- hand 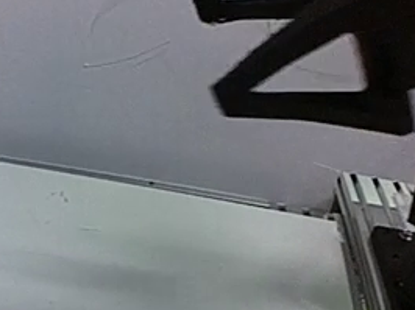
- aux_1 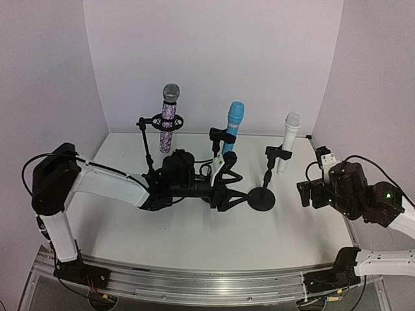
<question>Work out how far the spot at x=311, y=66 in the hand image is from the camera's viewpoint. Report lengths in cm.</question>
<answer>54.6 centimeters</answer>
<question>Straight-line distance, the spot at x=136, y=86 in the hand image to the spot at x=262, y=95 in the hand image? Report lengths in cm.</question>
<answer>37.9 centimeters</answer>
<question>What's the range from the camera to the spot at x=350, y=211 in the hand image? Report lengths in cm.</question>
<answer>56.4 centimeters</answer>
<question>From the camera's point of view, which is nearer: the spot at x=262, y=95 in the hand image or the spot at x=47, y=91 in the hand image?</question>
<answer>The spot at x=262, y=95 in the hand image</answer>
